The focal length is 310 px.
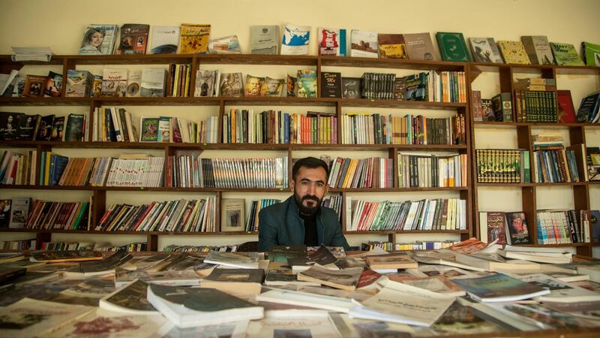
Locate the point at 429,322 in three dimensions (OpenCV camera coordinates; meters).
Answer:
(0.28, 0.33, 0.67)

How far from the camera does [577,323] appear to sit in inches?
27.0

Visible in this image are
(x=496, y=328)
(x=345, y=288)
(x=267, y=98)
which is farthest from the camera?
(x=267, y=98)

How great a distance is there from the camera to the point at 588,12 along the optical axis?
3.27 meters

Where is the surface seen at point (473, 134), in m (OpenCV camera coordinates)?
(1.57, -0.31, 2.83)

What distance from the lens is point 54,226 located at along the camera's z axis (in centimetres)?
266

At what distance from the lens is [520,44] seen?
3.11 metres

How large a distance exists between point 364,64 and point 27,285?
2.82m

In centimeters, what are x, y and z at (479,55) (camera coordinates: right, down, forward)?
(174, -110, 303)

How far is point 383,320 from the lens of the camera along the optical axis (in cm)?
70

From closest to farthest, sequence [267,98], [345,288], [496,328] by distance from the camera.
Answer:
[496,328] < [345,288] < [267,98]

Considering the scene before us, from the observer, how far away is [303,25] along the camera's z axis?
3.04 meters

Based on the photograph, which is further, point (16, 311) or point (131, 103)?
point (131, 103)

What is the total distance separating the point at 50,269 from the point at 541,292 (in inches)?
62.9

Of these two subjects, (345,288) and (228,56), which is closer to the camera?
(345,288)

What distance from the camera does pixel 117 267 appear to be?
113cm

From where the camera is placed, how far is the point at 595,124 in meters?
2.93

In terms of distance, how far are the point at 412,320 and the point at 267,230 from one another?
56.8 inches

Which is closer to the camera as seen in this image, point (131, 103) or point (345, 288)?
point (345, 288)

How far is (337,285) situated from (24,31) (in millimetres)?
3818

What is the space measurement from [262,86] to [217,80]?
402 mm

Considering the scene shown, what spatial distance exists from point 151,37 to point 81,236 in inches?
76.4

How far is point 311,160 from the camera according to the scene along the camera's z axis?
219cm
